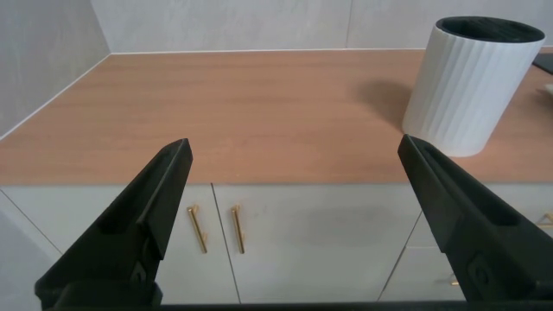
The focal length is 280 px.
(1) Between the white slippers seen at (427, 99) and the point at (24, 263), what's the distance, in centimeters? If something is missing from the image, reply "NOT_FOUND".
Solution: NOT_FOUND
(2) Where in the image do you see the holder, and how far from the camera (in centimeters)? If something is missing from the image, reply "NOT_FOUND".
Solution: (471, 86), 41.8 centimeters
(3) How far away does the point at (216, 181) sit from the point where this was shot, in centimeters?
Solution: 46.7 centimeters or so.
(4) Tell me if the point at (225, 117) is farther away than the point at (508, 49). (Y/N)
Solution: Y
